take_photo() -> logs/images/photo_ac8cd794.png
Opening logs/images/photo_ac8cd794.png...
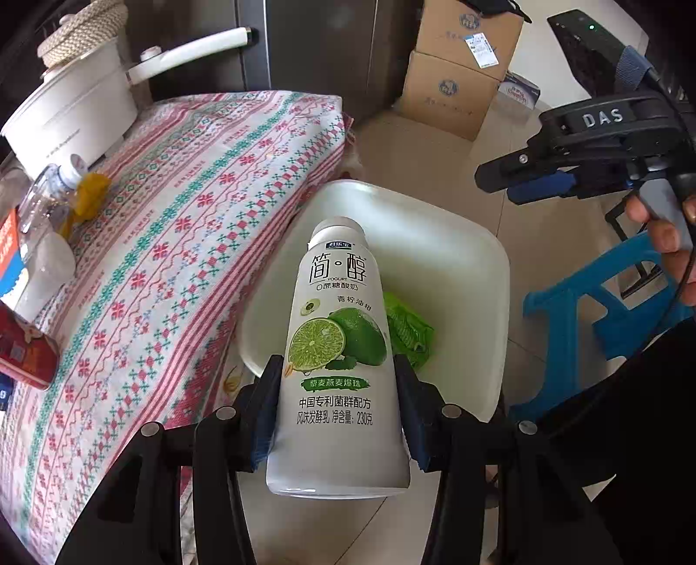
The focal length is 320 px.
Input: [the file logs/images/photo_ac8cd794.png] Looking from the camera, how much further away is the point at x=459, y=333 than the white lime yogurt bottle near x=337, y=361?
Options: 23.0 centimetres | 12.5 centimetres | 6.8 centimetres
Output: 23.0 centimetres
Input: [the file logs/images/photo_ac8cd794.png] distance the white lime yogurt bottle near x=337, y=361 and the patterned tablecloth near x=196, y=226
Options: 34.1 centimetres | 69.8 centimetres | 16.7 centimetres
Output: 16.7 centimetres
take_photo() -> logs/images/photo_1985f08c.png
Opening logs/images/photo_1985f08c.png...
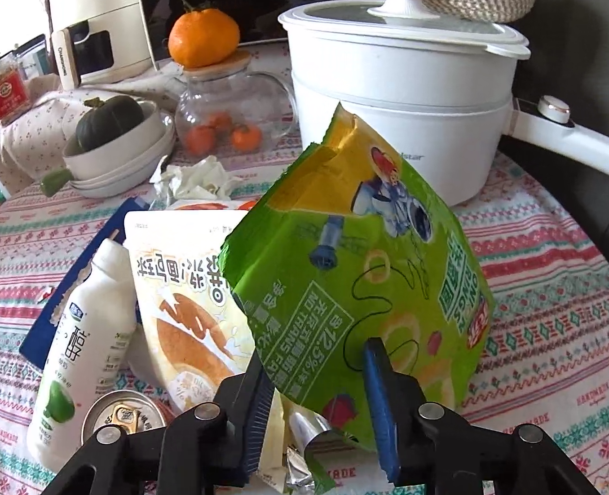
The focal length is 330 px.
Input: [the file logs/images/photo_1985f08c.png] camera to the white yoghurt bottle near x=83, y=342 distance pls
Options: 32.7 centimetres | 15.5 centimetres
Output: 15.5 centimetres
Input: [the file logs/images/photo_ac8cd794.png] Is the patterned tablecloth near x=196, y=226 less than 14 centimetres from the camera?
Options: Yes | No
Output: No
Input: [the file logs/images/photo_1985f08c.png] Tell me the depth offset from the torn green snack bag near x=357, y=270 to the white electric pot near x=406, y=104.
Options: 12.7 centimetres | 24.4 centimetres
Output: 12.7 centimetres
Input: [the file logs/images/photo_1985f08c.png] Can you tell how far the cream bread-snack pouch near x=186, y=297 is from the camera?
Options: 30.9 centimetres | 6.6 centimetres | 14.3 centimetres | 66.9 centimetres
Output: 14.3 centimetres
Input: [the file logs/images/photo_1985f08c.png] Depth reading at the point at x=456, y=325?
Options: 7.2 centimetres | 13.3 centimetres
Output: 13.3 centimetres
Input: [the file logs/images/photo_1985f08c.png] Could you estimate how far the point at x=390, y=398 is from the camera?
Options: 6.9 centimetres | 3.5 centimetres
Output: 6.9 centimetres
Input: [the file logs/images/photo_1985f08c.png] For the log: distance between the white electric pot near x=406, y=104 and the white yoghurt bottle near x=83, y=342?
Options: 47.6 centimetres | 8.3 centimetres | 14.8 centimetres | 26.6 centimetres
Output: 26.6 centimetres
